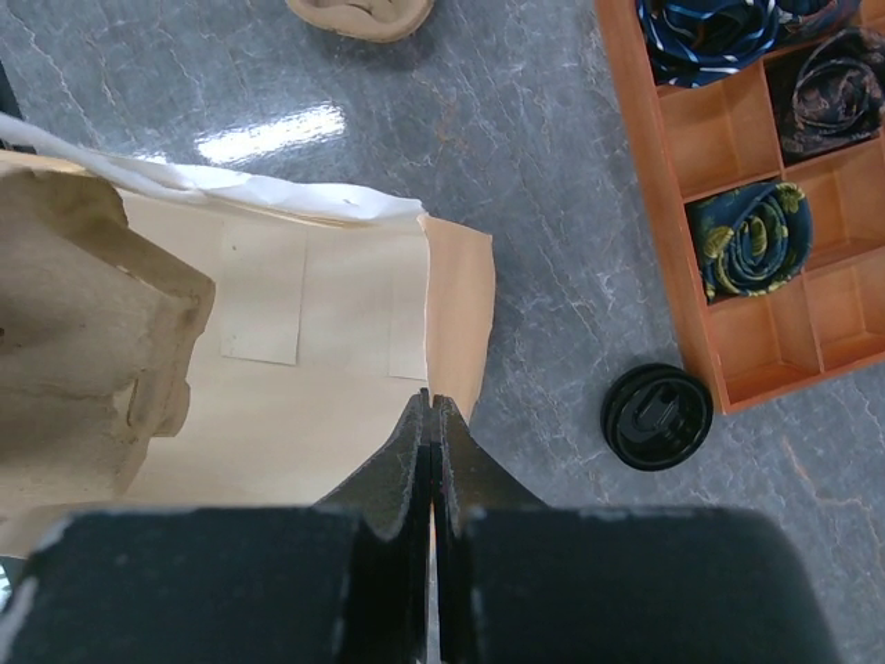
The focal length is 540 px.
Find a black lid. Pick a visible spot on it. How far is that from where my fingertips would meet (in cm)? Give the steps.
Where the fingertips would meet: pixel (432, 409), depth ≈ 14.9 cm
Black lid: pixel (658, 407), depth ≈ 45.3 cm
Forward = object depth - fingertip depth = 45.3 - 14.9 = 30.4 cm
Right of the fingertips ≈ 18.6 cm
Down from the fingertips ≈ 4.2 cm
Total distance = √(forward² + right² + down²) = √(30.4² + 18.6² + 4.2²) = 35.9 cm
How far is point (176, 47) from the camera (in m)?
0.40
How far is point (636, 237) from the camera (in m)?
0.45
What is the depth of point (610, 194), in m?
0.45
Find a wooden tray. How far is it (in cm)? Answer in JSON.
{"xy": [705, 141], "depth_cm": 44.3}
